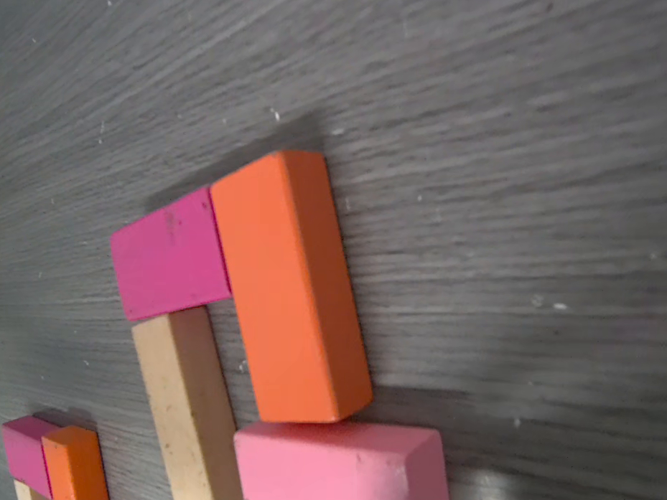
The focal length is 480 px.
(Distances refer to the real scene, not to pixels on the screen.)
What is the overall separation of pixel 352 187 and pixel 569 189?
5.1cm

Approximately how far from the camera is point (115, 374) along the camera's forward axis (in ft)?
0.709

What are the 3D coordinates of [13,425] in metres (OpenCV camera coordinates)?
(-0.173, 0.092, 0.283)

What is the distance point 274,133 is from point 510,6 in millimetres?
67

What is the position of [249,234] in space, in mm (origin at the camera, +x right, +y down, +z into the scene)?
(-20, -3, 122)

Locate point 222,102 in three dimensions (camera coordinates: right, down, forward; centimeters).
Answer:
(-3.0, -3.9, 14.7)

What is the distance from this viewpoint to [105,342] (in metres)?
0.218

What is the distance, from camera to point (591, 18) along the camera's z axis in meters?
0.079

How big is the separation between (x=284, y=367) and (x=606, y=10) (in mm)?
95

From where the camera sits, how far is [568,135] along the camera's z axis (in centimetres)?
8.3

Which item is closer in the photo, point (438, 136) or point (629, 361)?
point (629, 361)

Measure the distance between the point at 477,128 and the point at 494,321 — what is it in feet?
0.120

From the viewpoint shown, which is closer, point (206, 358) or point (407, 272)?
point (407, 272)

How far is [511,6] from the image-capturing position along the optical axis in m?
0.088

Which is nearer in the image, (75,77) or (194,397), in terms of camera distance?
(194,397)

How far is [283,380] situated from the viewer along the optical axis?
120 mm

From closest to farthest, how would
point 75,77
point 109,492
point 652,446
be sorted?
point 652,446 → point 75,77 → point 109,492

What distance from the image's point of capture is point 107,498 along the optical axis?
238mm

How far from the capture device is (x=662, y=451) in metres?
0.076

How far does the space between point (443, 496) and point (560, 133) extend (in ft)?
0.253

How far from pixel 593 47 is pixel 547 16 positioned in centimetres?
1.0

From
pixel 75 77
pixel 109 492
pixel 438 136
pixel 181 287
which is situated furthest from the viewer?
pixel 109 492

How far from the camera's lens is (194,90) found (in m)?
0.155
